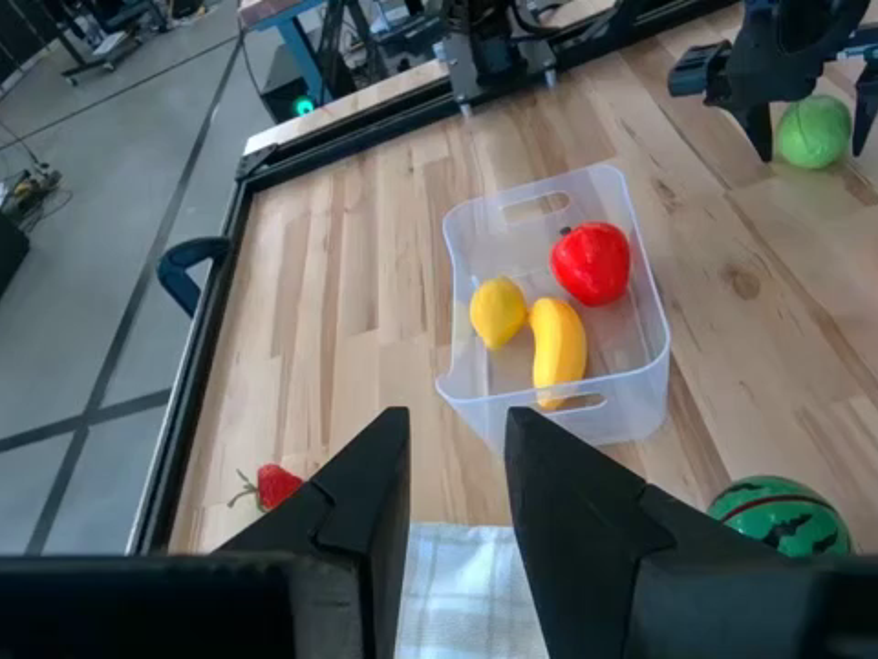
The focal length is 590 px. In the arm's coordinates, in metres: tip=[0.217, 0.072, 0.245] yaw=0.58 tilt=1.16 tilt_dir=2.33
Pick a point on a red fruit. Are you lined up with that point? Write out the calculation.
Red fruit: at (589, 262)
Spot straight below the gripper: below the image
Gap right in the image ≈ 0.039 m
Gap up in the image ≈ 0.279 m
Image right, in the arm's axes = (cos(yaw), sin(yaw)) = (cos(0.58), sin(0.58)) = (0.836, 0.548)
Image up, in the arm's axes = (-sin(yaw), cos(yaw)) = (-0.548, 0.836)
Move = gap right * image right + gap up * image up = 0.039 * (0.836, 0.548) + 0.279 * (-0.548, 0.836) = (-0.120, 0.255) m
Target = tip + move = (0.217, 0.072) + (-0.120, 0.255) = (0.097, 0.327) m
Length of the move = sqrt((-0.120)^2 + 0.255^2) = 0.282 m
Lined up (within 0.02 m)? 0.282 >= 0.02, so no
